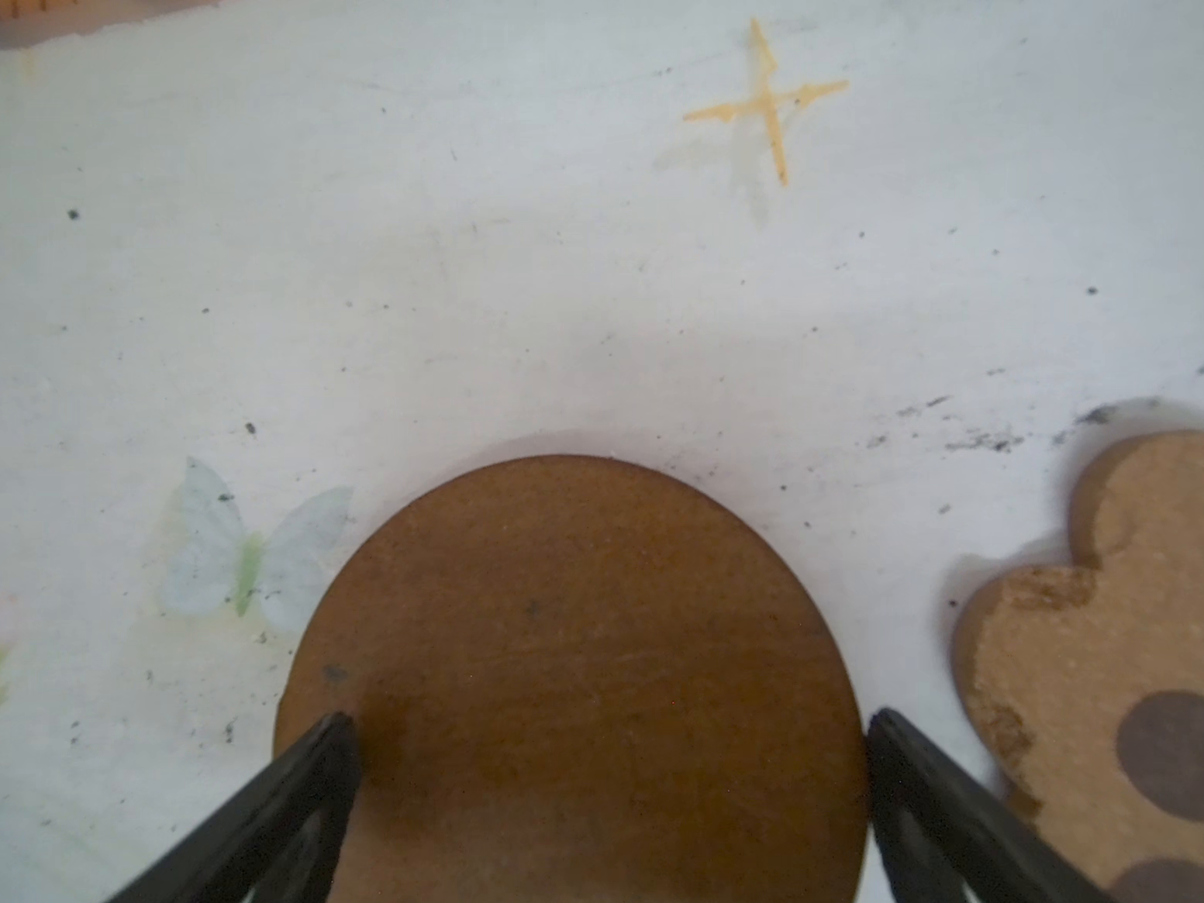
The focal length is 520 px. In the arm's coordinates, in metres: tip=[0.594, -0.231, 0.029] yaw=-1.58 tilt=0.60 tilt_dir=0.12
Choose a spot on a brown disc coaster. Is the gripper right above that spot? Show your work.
Brown disc coaster: at (572, 603)
Spot straight below the gripper: (608, 751)
Error right in the image ≈ -0.006 m
Error up in the image ≈ 0.026 m
Image right, in the arm's axes = (cos(yaw), sin(yaw)) = (cos(-1.58), sin(-1.58)) = (-0.009, -1.000)
Image up, in the arm's axes = (-sin(yaw), cos(yaw)) = (1.000, -0.009)
Move = error right · image right + error up · image up = -0.006 · (-0.009, -1.000) + 0.026 · (1.000, -0.009) = (0.026, 0.006) m
Target = tip + move = (0.594, -0.231) + (0.026, 0.006) = (0.620, -0.225) m
Distance to move = √(0.026² + 0.006²) = 0.027 m
Lined up (within 0.02 m)? 0.027 ≥ 0.02, so no
